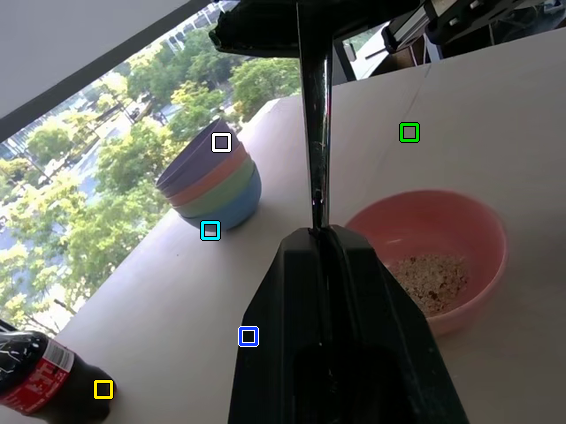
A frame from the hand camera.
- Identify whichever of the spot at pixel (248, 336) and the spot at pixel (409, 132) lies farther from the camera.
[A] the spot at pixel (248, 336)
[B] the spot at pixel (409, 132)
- B
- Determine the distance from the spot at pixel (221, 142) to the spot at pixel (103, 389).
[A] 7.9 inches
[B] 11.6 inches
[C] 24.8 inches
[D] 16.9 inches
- B
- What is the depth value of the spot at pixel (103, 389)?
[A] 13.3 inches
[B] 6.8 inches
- A
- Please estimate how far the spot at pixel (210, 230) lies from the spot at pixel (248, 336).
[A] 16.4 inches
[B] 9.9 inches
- A
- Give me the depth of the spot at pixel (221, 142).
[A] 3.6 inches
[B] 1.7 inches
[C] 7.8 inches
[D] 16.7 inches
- D
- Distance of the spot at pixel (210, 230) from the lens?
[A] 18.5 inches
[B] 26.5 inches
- A
